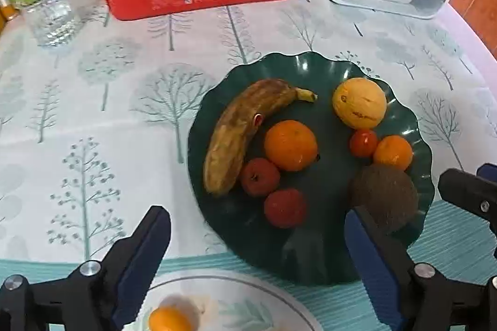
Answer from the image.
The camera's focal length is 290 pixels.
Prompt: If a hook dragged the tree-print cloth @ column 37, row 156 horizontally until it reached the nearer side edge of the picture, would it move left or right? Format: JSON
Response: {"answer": "left"}

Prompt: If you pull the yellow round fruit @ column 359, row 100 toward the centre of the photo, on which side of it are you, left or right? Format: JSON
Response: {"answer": "left"}

